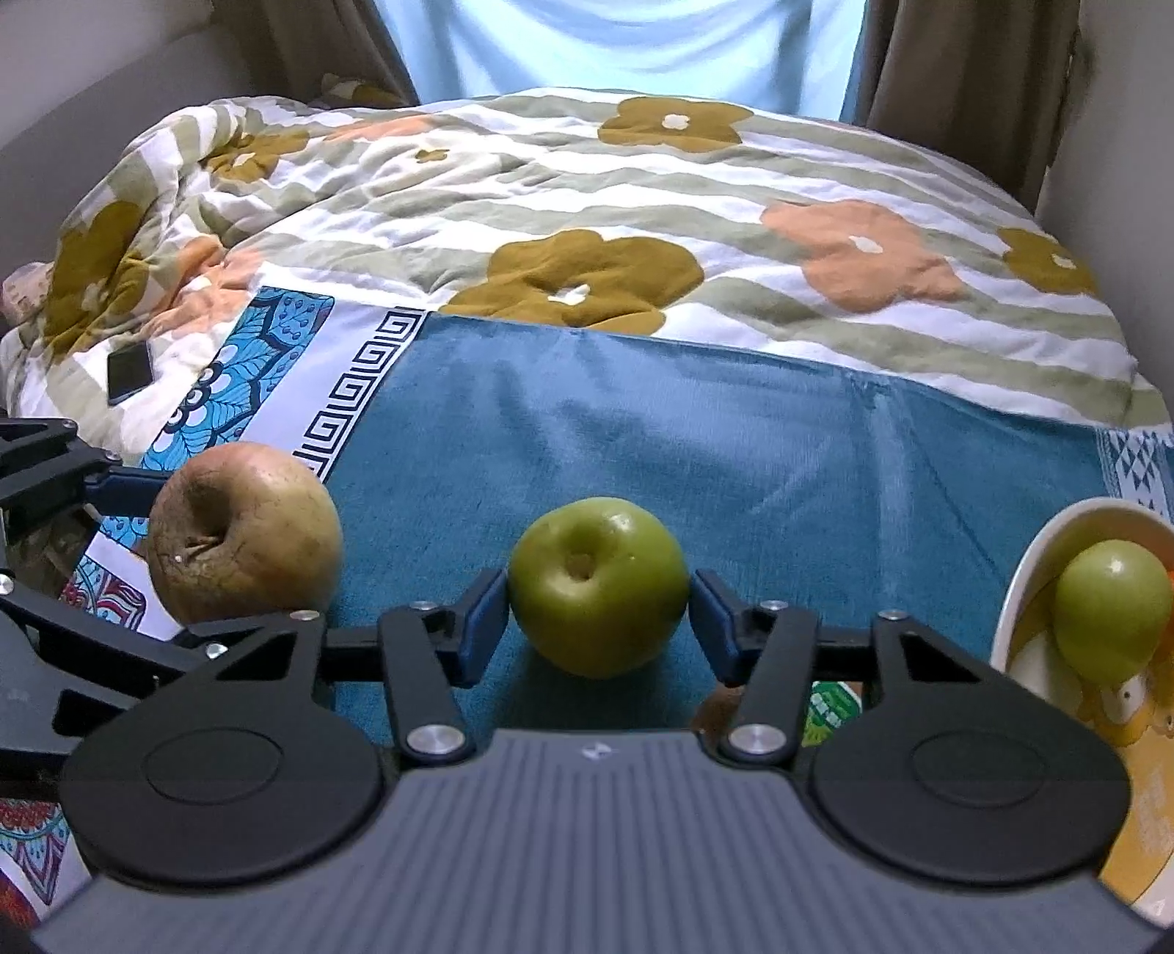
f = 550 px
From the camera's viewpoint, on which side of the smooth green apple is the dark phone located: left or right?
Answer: Left.
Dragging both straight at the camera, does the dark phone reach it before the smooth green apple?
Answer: No.
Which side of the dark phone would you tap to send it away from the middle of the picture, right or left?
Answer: Right.
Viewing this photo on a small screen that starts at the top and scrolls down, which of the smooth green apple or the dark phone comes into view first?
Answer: The dark phone.
